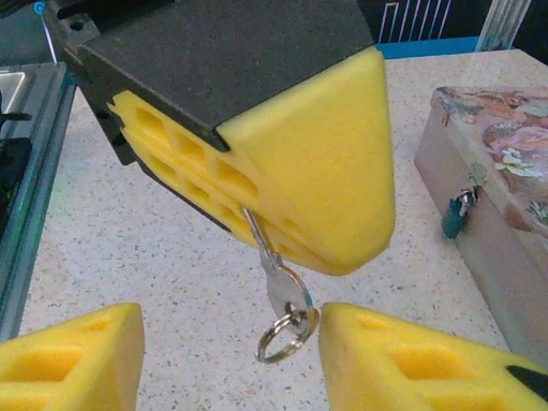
If the camera image is displayed rotated a half-turn, which side, right or left, would the key at 279,283 be on relative to the padlock?

Right

If the image's left-right axis were kept as is, which side of the key at 279,283 would the padlock be on: right or left?

Right

